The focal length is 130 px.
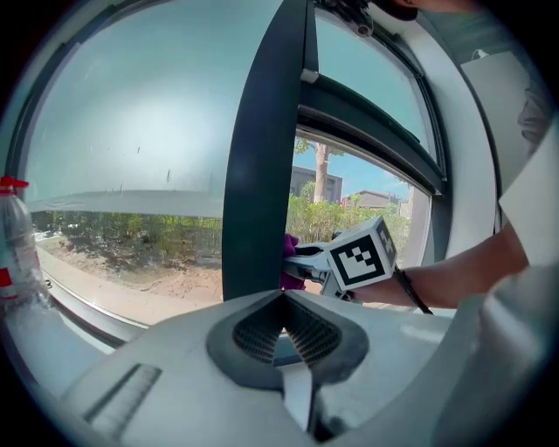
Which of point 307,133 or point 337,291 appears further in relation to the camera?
point 307,133

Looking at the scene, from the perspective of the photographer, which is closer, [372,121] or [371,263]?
[371,263]

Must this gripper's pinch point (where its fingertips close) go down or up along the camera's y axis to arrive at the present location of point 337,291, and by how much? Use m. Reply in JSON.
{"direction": "down", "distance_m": 0.040}

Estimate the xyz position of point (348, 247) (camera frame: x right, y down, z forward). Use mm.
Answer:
(80, 27, 144)

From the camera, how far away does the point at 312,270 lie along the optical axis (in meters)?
0.197

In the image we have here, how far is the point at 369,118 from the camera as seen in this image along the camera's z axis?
23.9cm

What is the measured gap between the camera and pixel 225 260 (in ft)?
0.473

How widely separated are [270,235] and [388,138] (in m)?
0.417

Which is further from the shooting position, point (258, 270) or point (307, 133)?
point (307, 133)

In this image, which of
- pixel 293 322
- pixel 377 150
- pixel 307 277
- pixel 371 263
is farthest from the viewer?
pixel 377 150

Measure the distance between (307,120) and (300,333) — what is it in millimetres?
358

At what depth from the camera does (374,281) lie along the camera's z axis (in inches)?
5.27

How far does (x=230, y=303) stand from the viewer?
81mm

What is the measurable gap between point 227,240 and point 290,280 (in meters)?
0.159

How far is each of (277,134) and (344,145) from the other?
0.260 meters

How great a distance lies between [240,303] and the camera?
81 millimetres

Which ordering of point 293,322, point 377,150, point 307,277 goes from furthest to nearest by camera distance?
point 377,150, point 307,277, point 293,322

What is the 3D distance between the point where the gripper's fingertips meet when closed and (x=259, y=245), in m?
0.060

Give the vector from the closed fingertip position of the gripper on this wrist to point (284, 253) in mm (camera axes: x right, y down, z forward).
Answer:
(-2, 0, 130)

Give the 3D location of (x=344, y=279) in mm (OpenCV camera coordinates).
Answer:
(80, 69, 149)

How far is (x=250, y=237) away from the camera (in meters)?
0.148

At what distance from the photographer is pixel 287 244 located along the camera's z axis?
0.244 metres

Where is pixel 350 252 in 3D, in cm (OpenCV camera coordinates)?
(8.2, 3.3, 14.3)

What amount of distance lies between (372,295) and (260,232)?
195mm

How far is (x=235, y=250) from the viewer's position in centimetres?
14.6

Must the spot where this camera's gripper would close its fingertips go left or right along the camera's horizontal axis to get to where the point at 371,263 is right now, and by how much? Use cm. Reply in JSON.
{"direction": "right", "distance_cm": 9.7}

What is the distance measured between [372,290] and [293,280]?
0.459 feet
